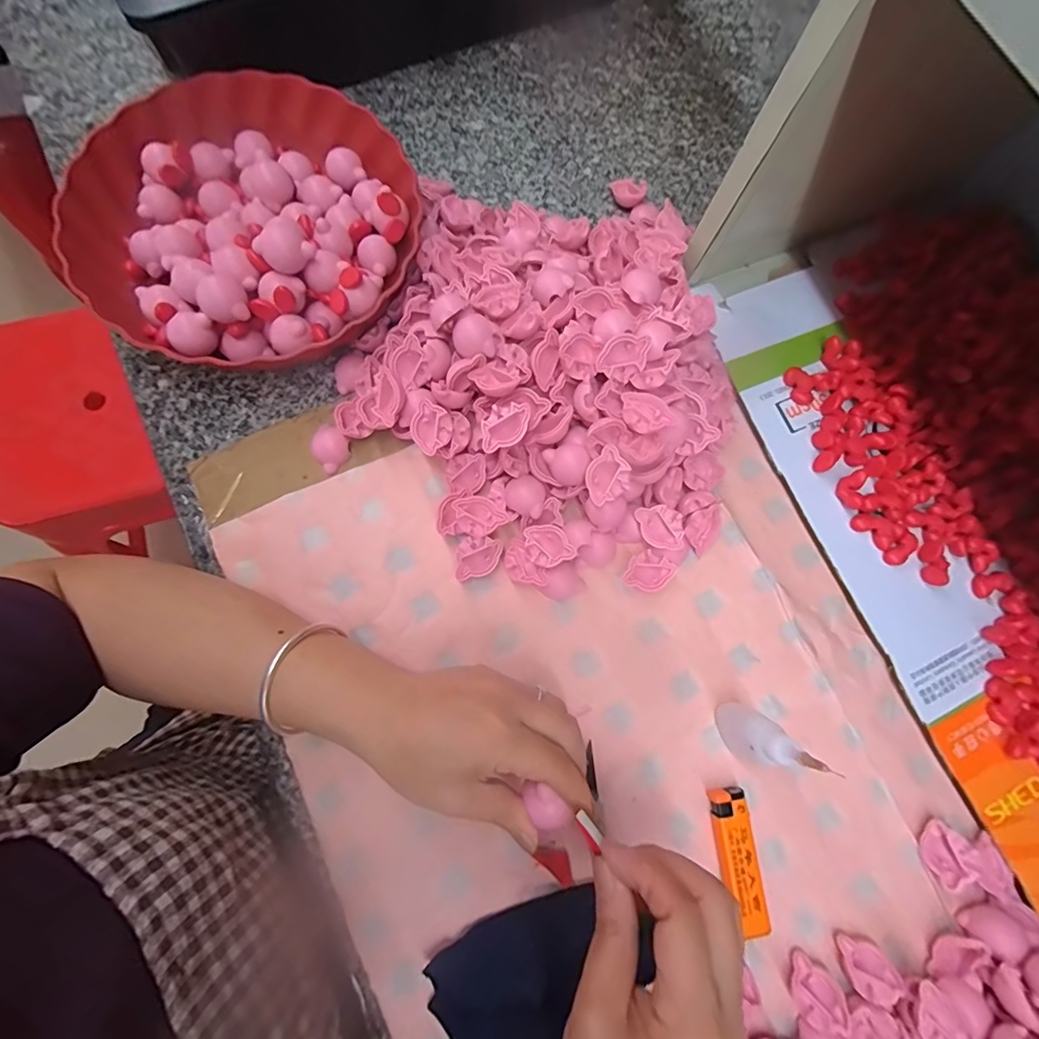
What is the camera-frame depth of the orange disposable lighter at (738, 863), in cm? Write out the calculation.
Edges: (724, 787), (753, 939)
Real size across the view ≈ 9.7 cm
Size in pixels = sqrt((753 - 724)^2 + (939 - 787)^2) = 155 px
Focal length ≈ 480 px
Distance from the camera = focal length * real size / size in pixels = 480 * 9.7 / 155 = 30.0 cm
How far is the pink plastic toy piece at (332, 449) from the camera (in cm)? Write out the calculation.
Edges: (317, 430), (343, 465)
Real size across the view ≈ 3.1 cm
Size in pixels = sqrt((343 - 317)^2 + (465 - 430)^2) = 44 px
Distance from the camera = focal length * real size / size in pixels = 480 * 3.1 / 44 = 33.8 cm
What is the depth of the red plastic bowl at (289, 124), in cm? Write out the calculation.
Edges: (53, 219), (421, 219)
Real size across the view ≈ 27.6 cm
Size in pixels = 421 - 53 = 368 px
Distance from the camera = focal length * real size / size in pixels = 480 * 27.6 / 368 = 36.0 cm
